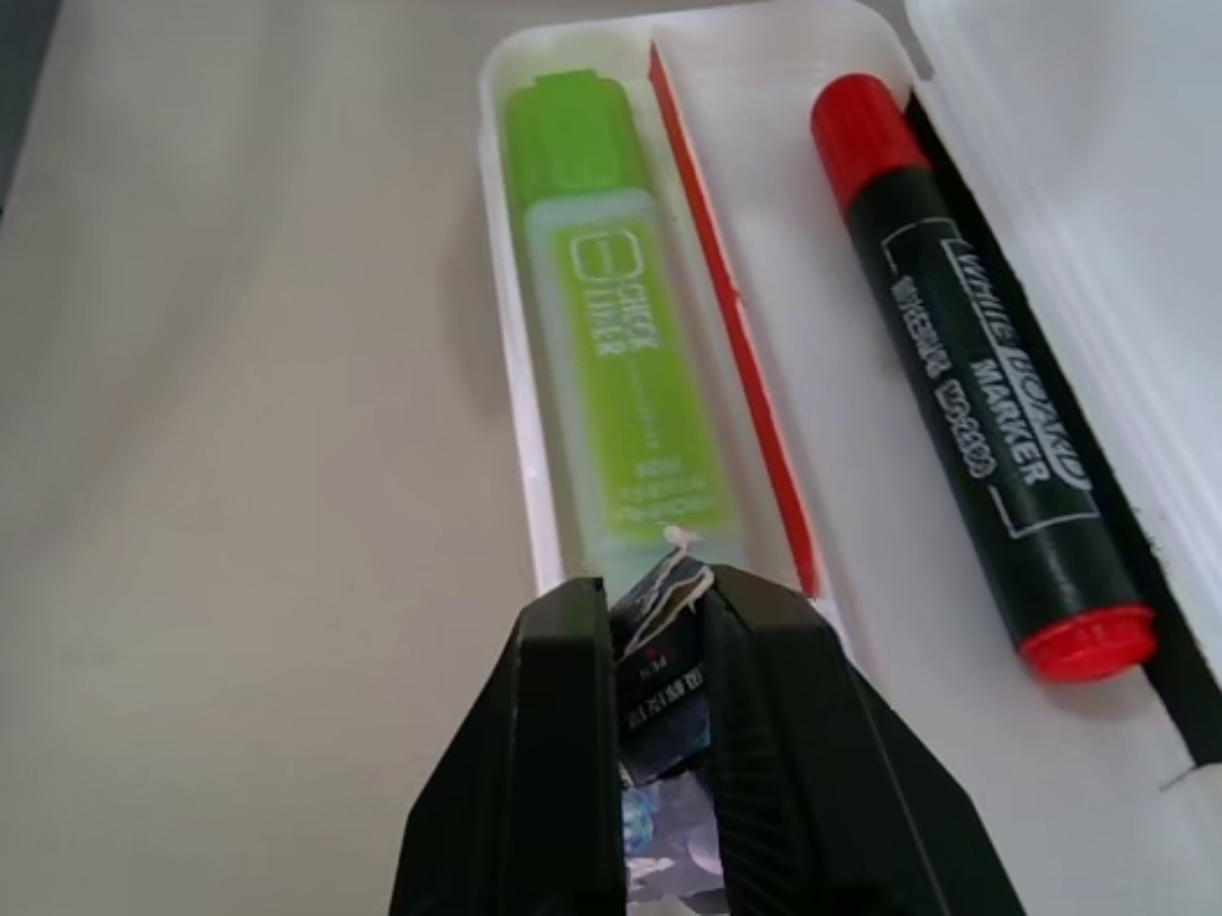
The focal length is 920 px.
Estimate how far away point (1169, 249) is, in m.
0.131
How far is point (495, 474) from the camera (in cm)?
15.5
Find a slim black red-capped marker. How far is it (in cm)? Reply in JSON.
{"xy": [1074, 615], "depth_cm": 12.1}
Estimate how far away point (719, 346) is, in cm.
15.2
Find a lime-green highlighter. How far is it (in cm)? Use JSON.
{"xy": [648, 476], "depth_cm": 13.4}
